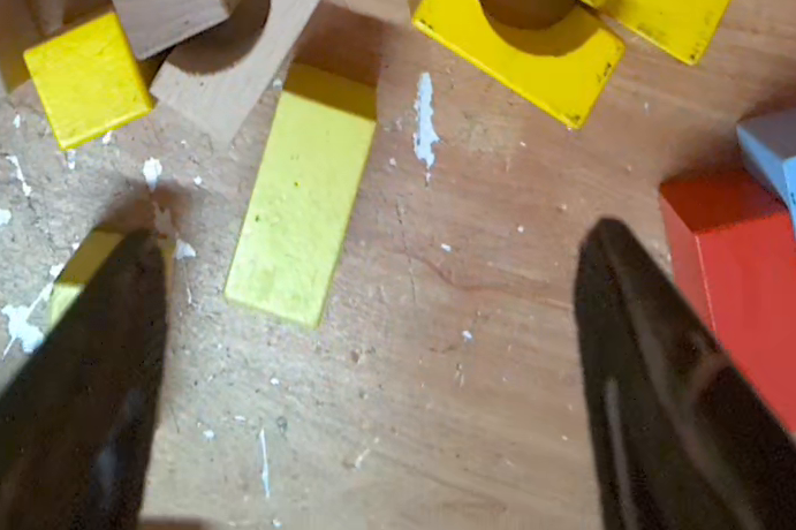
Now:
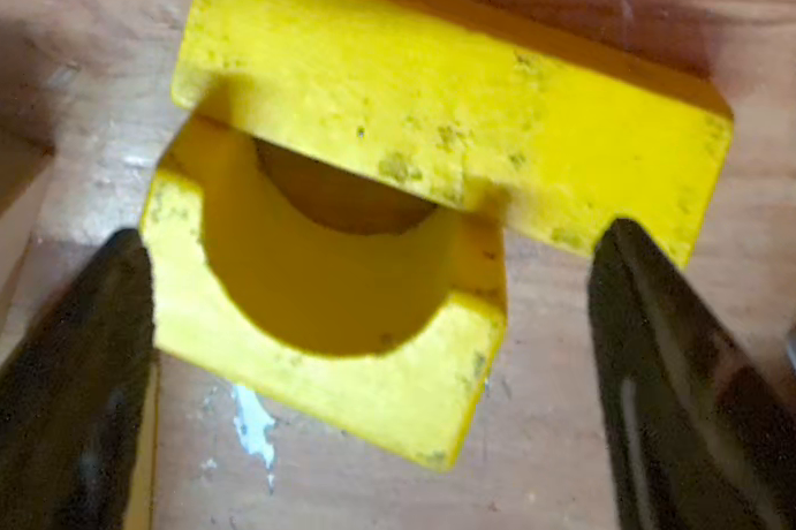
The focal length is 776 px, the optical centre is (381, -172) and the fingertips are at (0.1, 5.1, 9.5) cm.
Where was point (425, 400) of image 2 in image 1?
[575, 84]
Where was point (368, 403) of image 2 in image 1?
[544, 82]
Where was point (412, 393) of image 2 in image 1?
[569, 79]
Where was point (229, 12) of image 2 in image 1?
out of view
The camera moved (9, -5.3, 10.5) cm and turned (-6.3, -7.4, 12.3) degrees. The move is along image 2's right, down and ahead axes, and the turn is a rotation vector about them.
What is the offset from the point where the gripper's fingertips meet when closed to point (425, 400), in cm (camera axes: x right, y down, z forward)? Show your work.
Match in image 1: (575, 84)
Lens distortion: small
Corrected for the turn = (575, 84) rotated by (6.3, 7.4, -12.3) degrees = (721, -56)
Disparity in y = -56 − 400 = -456 px
Pixels from centre = -56 − (-172) = 116 px
Depth = (focal length × move down − pixels from centre × move ahead) / disparity = (776 × (-5.3) − 116 × 10.5) / (-456) = (-4112.8 − 1218) / (-456) = -5330.8 / (-456) = 11.7 cm
Right of the camera ≈ 0.7 cm
Down from the camera ≈ 8.1 cm
Offset = (right, down, depth) − fingertips = (0.7, 8.1, 11.7) − (0.1, 5.1, 9.5) = (0.6, 3.0, 2.2) cm
Between the fingers? no
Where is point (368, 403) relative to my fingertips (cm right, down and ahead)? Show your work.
Match in image 1: (544, 82)
Lens distortion: small
Corrected for the turn = (544, 82) rotated by (6.3, 7.4, -12.3) degrees = (688, -52)
Disparity in y = -52 − 403 = -455 px
Pixels from centre = -52 − (-172) = 120 px
Depth = (focal length × move down − pixels from centre × move ahead) / disparity = (776 × (-5.3) − 120 × 10.5) / (-455) = (-4112.8 − 1260) / (-455) = -5372.8 / (-455) = 11.8 cm
Right of the camera ≈ -0.2 cm
Down from the camera ≈ 8.2 cm
Offset = (right, down, depth) − fingertips = (-0.2, 8.2, 11.8) − (0.1, 5.1, 9.5) = (-0.3, 3.1, 2.3) cm
Between the fingers? no
